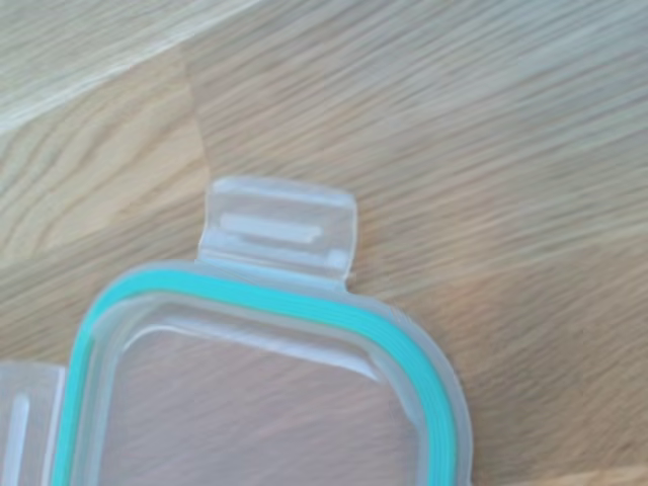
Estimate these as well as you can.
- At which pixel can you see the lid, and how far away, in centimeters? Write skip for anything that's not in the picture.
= (x=252, y=304), 17.7 centimetres
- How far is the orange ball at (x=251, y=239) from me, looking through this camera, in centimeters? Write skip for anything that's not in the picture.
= skip
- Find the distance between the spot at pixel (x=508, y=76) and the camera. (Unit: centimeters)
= 15.7
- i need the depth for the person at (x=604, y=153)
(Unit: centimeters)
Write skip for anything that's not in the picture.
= skip
